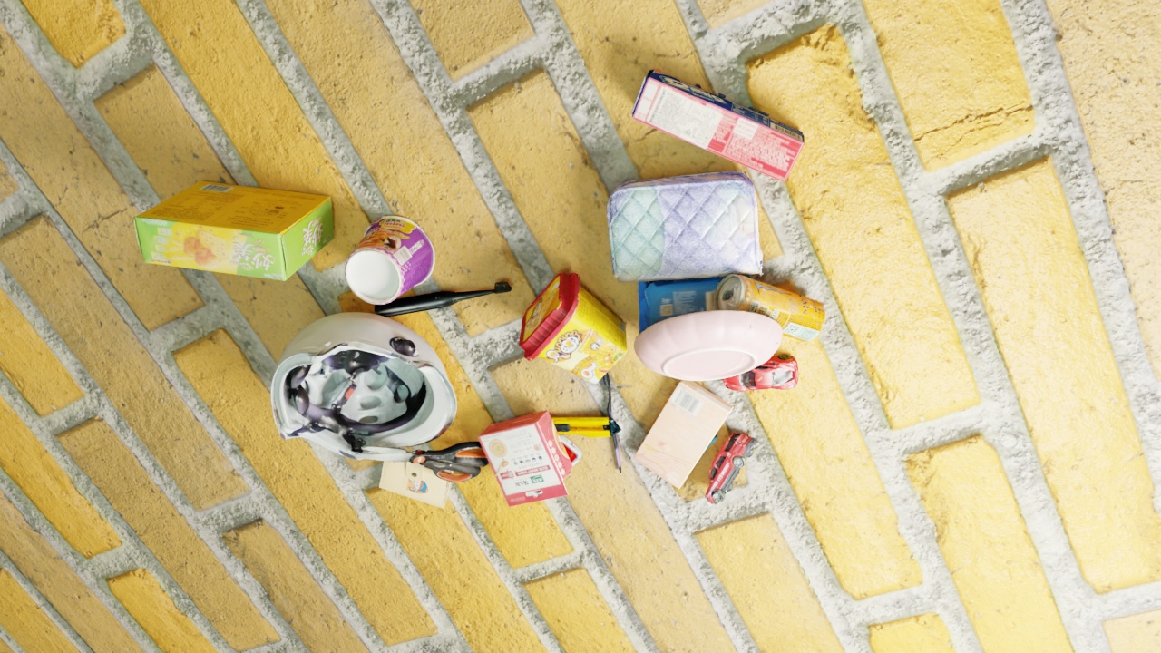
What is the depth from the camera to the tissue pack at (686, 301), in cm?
112.6
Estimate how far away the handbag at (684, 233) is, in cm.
107.4
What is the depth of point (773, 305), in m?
1.05
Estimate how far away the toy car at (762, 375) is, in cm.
117.0
